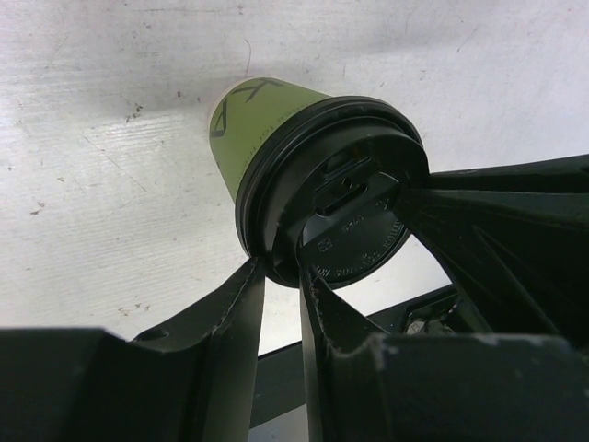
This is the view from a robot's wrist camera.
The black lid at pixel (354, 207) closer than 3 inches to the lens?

no

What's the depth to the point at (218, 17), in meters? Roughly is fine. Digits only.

0.19

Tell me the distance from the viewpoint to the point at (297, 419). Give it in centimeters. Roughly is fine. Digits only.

49

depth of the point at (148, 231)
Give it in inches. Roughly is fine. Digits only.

10

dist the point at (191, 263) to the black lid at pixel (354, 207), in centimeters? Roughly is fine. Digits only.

17

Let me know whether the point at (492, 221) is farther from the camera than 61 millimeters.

yes

